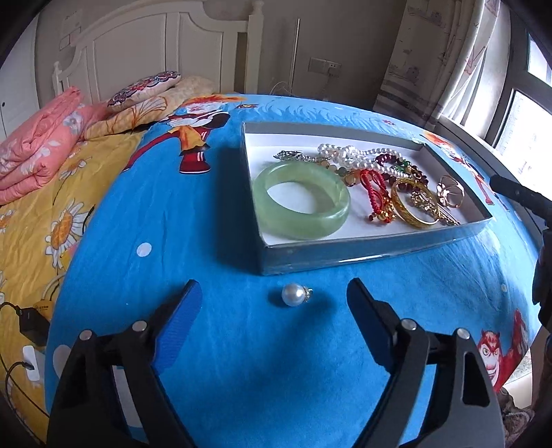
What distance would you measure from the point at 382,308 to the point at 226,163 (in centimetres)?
19.4

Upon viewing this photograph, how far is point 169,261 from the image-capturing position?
0.430ft

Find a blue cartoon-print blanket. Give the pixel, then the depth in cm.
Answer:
(213, 214), 16.3 cm

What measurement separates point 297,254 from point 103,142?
2.953 ft

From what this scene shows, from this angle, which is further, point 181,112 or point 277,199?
point 181,112

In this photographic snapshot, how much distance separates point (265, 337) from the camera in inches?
4.18

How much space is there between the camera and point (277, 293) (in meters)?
0.125

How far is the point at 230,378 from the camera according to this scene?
0.291ft

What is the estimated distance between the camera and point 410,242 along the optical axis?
136 millimetres

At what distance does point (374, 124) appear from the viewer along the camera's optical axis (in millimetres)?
374

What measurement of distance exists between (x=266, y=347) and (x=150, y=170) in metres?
0.207

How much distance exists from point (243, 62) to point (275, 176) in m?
1.059

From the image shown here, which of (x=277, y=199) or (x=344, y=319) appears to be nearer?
(x=344, y=319)

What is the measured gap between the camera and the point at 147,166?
0.202 m

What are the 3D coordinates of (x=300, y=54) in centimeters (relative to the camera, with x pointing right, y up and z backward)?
(13.3, 90.0, -83.6)

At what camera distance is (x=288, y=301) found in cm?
11.6

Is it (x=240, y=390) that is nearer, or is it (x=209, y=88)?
(x=240, y=390)

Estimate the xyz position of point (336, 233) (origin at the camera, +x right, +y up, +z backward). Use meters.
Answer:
(0.046, -0.005, -0.156)
